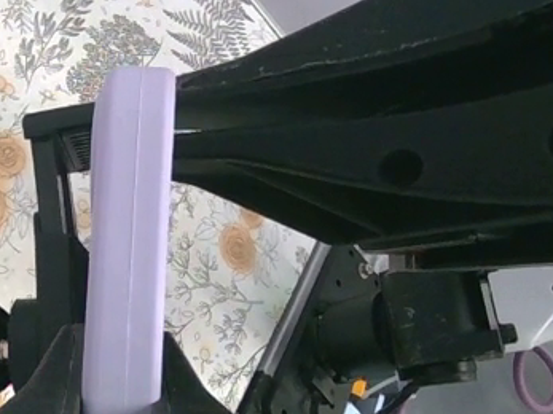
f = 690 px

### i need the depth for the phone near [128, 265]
About 102 mm.

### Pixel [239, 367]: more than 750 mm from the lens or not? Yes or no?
No.

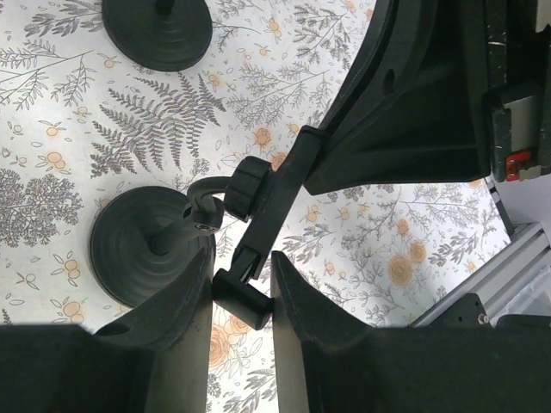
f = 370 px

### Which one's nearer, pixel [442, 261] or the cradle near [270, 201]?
The cradle near [270, 201].

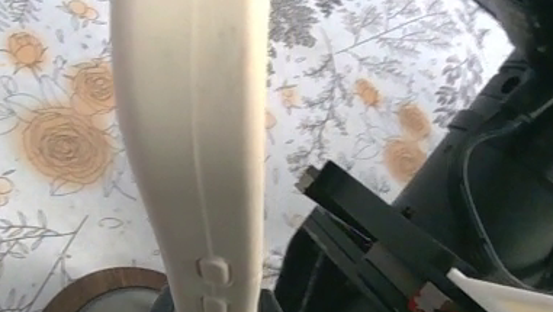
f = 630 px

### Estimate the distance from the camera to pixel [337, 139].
About 389 mm.

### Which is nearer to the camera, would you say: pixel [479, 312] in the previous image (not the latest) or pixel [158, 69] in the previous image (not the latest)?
Pixel [158, 69] in the previous image (not the latest).

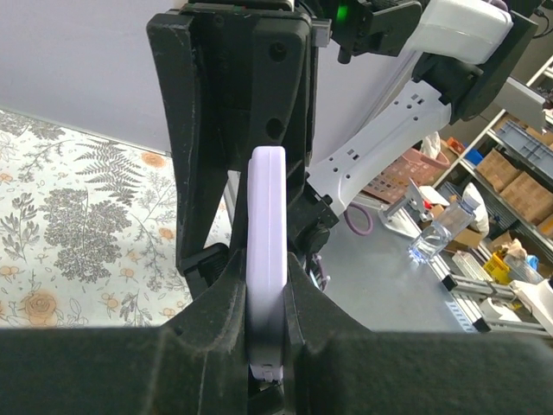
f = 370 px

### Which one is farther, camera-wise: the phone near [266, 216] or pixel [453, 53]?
Pixel [453, 53].

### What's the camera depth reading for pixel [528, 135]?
About 3579 mm.

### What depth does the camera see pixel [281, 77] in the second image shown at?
About 443 mm.

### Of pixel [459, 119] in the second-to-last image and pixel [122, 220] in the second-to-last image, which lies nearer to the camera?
Pixel [459, 119] in the second-to-last image.

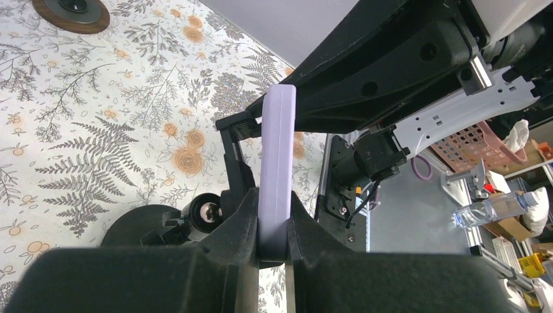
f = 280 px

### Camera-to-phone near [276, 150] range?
About 106 mm.

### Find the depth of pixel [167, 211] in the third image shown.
About 70 mm.

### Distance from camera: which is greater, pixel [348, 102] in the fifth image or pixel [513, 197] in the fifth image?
Pixel [513, 197] in the fifth image.

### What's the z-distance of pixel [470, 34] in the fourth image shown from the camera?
About 378 mm.

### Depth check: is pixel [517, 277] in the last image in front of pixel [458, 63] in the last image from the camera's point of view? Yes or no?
No.

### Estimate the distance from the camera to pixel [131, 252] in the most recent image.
About 34 mm.

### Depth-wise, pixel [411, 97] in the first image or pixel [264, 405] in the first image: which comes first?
Pixel [411, 97] in the first image.

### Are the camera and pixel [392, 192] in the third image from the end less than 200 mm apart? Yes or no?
No.

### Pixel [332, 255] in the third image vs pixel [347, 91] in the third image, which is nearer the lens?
Pixel [332, 255] in the third image.

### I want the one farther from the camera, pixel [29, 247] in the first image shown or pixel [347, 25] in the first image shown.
Pixel [29, 247] in the first image shown.

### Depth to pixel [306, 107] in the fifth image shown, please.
About 170 mm.

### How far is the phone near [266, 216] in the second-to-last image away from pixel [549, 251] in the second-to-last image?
About 3969 mm.

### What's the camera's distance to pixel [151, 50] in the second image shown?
About 358 mm.

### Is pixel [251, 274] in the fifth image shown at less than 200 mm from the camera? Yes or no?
Yes.

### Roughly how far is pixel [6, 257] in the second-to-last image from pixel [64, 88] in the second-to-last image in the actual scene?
About 355 mm.

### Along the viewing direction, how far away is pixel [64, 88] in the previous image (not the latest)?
About 615 mm.

